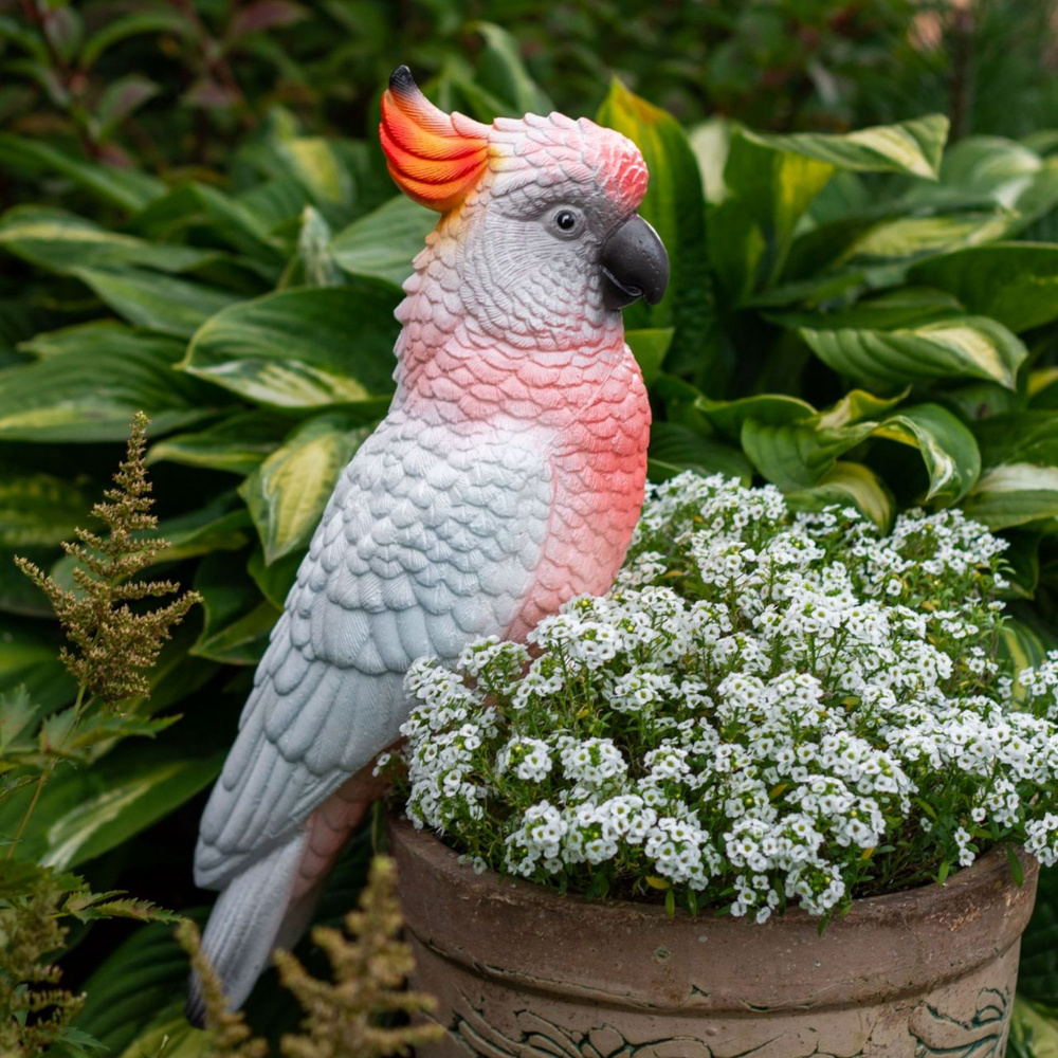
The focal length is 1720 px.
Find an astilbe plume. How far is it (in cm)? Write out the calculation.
Position in the image: (114, 587)
Opposite edges: (104, 701), (138, 412)
Size in pixels = √((138 − 104)² + (701 − 412)²) = 291 px
Actual size ≈ 11.0 cm
Distance = focal length × actual size / size in pixels = 1720 × 11.0 / 291 = 65.0 cm
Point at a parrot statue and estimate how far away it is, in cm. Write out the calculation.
Position in the image: (447, 489)
Opposite edges: (202, 1015), (595, 126)
Size in pixels = √((595 − 202)² + (1015 − 126)²) = 972 px
Actual size ≈ 40.7 cm
Distance = focal length × actual size / size in pixels = 1720 × 40.7 / 972 = 72.0 cm
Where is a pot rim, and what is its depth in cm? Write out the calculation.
Position in the image: (712, 946)
Opposite edges: (405, 919), (1008, 946)
Size in pixels = √((1008 − 405)² + (946 − 919)²) = 604 px
Actual size ≈ 23.5 cm
Distance = focal length × actual size / size in pixels = 1720 × 23.5 / 604 = 66.9 cm
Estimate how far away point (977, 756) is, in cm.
65.8
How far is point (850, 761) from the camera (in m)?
0.642
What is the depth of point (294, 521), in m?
0.885
